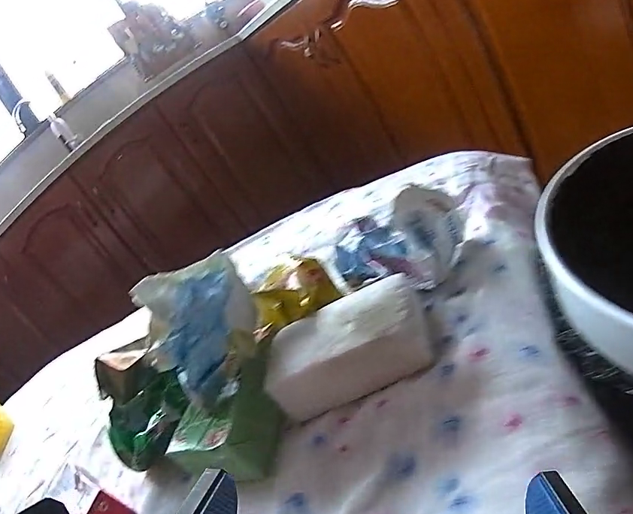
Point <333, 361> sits 205 mm from the camera.
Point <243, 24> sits 1809 mm from the camera.
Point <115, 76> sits 1746 mm from the camera.
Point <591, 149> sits 239 mm from the camera.
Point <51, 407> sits 493 mm from the camera.
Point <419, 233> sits 244 mm from the camera.
